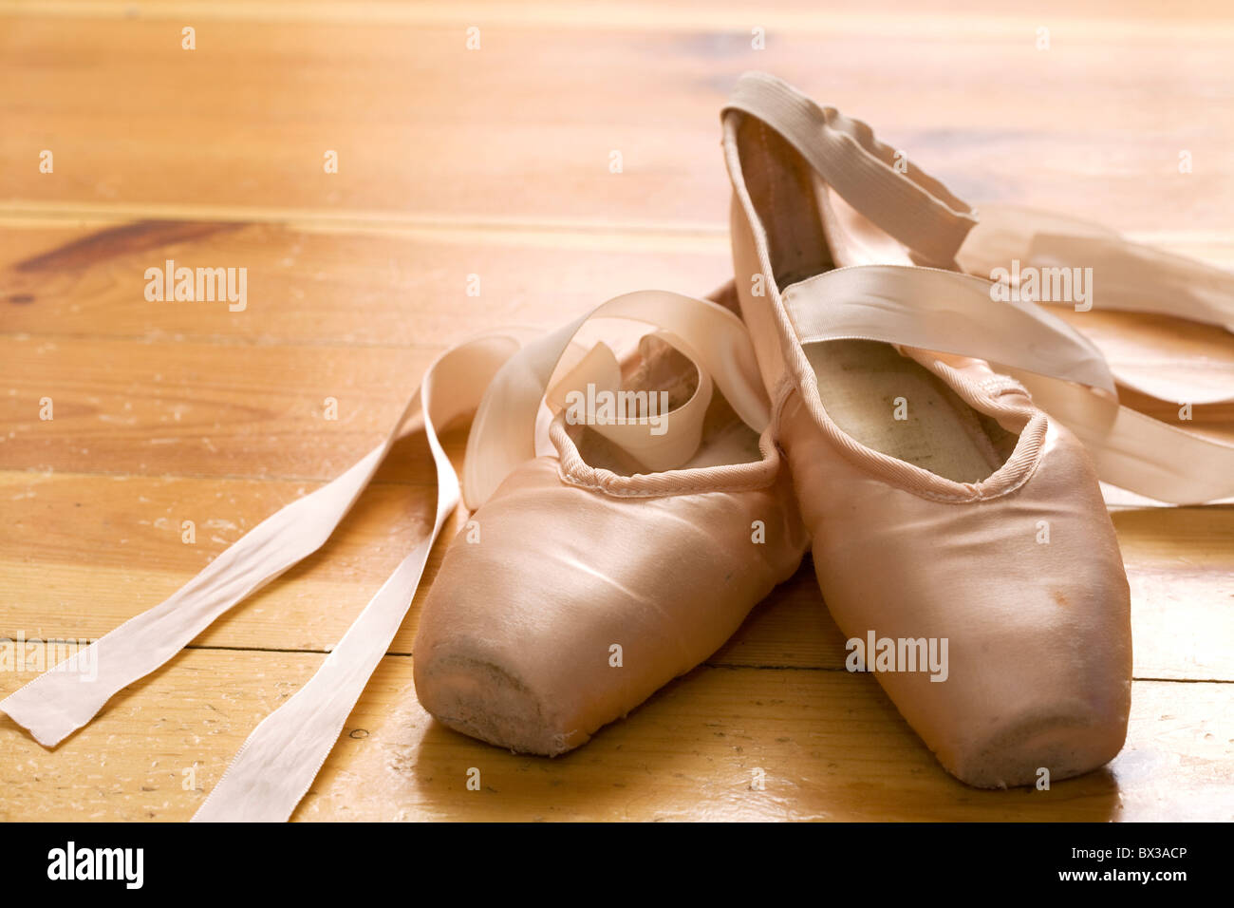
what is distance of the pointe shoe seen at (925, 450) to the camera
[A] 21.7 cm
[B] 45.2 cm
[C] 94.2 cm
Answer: [B]
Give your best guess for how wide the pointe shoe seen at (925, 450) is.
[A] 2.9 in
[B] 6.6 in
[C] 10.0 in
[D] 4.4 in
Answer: [A]
